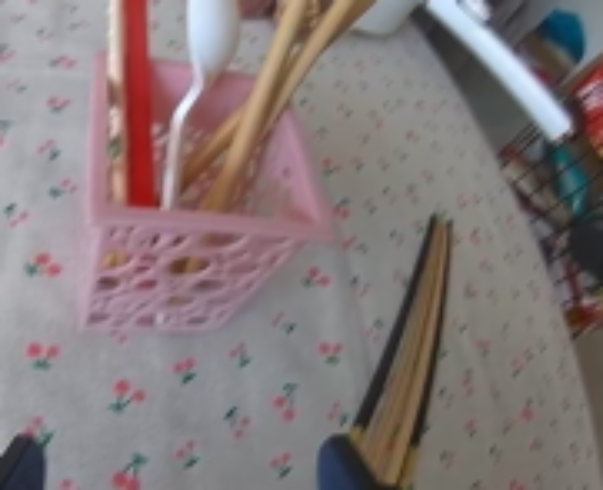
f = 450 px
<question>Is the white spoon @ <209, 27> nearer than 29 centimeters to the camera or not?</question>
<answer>yes</answer>
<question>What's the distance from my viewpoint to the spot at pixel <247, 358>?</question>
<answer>22.2 centimeters</answer>
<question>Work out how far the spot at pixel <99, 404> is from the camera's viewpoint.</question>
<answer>17.3 centimeters</answer>
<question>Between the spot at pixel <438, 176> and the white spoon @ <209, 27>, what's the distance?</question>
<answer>31.3 centimeters</answer>
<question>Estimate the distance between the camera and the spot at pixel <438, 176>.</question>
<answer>40.8 centimeters</answer>
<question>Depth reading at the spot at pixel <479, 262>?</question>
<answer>37.8 centimeters</answer>
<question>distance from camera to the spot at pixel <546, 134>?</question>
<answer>45.2 centimeters</answer>
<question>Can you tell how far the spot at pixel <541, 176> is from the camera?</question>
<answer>60.5 centimeters</answer>
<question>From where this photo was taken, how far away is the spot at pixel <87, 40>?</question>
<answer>27.7 centimeters</answer>
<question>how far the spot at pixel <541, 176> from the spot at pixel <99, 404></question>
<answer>65.1 centimeters</answer>
